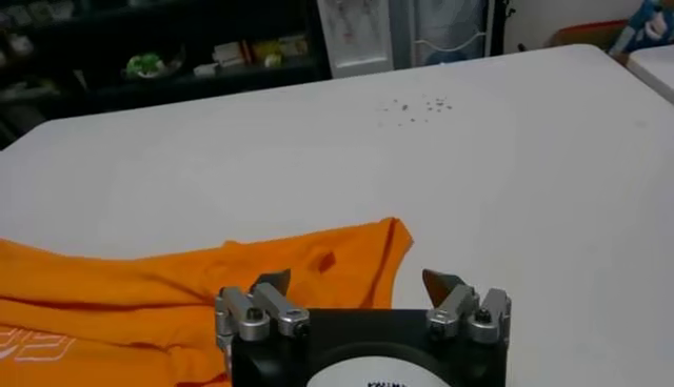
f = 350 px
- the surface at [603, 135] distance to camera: 422 mm.
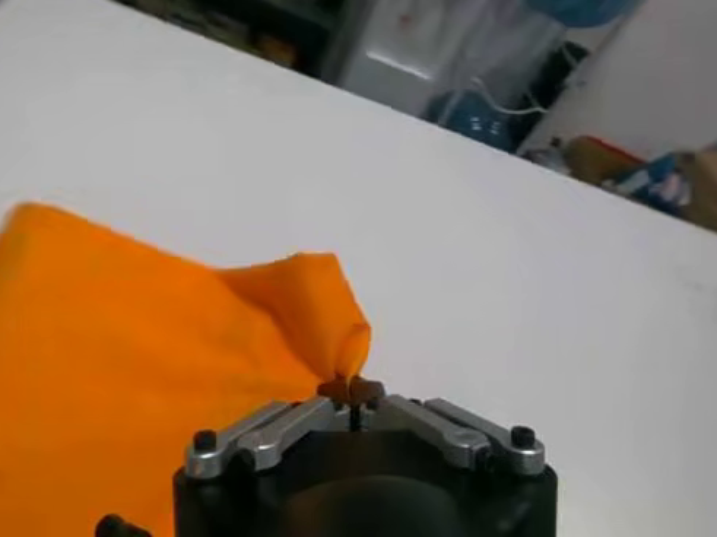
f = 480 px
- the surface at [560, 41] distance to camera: 1839 mm.
